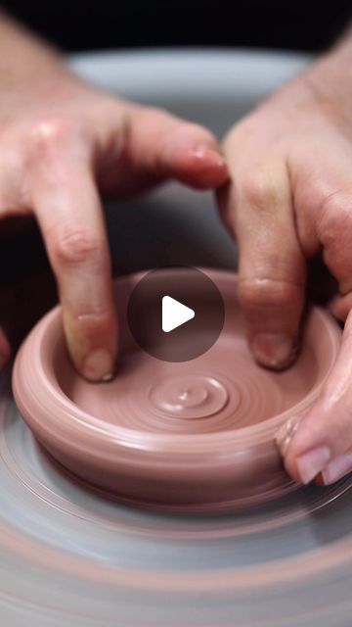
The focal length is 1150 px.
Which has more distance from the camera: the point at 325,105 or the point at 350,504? the point at 325,105
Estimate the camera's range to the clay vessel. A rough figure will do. about 41cm
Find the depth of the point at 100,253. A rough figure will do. about 42cm
